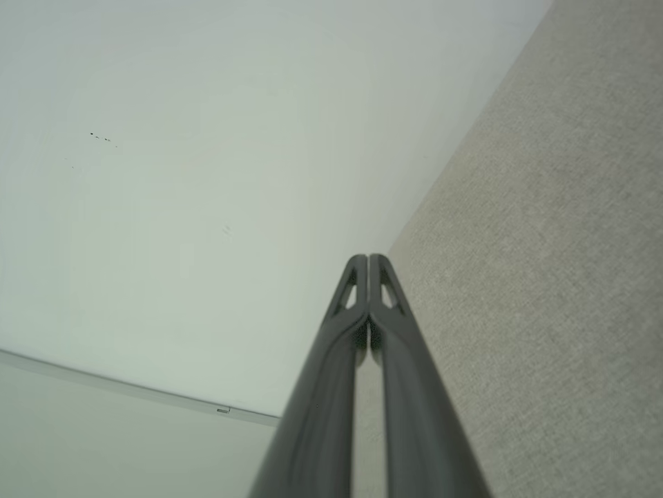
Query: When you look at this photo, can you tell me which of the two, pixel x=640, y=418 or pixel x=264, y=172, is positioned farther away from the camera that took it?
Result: Pixel x=264, y=172
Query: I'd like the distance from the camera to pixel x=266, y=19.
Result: About 428 mm
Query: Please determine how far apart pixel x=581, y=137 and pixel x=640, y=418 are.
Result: About 159 mm
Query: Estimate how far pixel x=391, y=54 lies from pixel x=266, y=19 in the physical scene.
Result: About 166 mm
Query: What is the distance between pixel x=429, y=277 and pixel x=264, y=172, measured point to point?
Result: About 345 mm
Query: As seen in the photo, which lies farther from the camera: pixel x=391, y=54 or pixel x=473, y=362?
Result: Pixel x=391, y=54
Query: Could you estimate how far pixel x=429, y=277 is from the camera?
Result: About 309 mm
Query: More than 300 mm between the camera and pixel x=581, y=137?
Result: No
